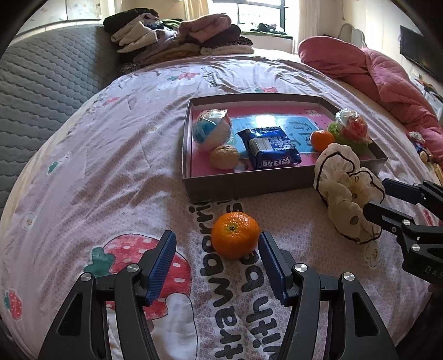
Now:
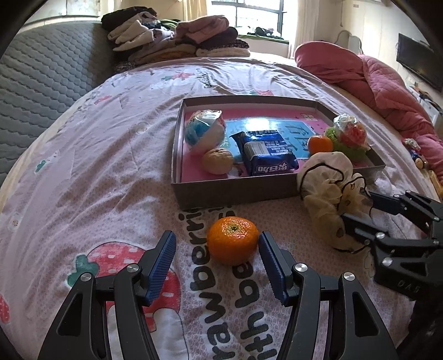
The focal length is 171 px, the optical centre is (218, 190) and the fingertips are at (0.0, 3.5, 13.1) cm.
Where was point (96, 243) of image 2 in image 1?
[112, 236]
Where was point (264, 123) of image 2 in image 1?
[269, 120]
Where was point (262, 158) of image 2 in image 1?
[266, 153]
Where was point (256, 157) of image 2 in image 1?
[260, 153]
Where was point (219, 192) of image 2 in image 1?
[226, 186]
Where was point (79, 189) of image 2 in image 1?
[93, 187]
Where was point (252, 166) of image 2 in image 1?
[257, 160]
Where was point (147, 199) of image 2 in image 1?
[160, 194]
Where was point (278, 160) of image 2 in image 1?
[282, 155]
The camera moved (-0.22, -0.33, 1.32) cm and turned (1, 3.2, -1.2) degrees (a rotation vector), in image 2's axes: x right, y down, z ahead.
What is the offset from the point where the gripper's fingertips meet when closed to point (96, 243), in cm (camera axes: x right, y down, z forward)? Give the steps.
In image 1: (112, 236)
Lens distortion: too large to triangulate
Depth: about 12.9 cm
Right of the camera: about -11.9 cm
Down from the camera: about 5.2 cm
From the fingertips = (right, down, depth) - fingertips = (-11.9, 5.2, 12.9) - (0.0, 3.5, 13.1) = (-11.9, 1.7, -0.2) cm
Would the fingertips close on that exact spot? no
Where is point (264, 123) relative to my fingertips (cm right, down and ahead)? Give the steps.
In image 1: (269, 120)
Lens distortion: small
Without the rotation = (269, 120) rotated by (-1, -3.2, 1.2) degrees = (260, 125)
Shift in x = 260 - 264 = -4 px, too small to triangulate
Depth: about 26.9 cm
Right of the camera: about 7.8 cm
Down from the camera: about -11.3 cm
From the fingertips = (right, down, depth) - fingertips = (7.8, -11.3, 26.9) - (0.0, 3.5, 13.1) = (7.8, -14.8, 13.8) cm
Would the fingertips close on that exact spot? no
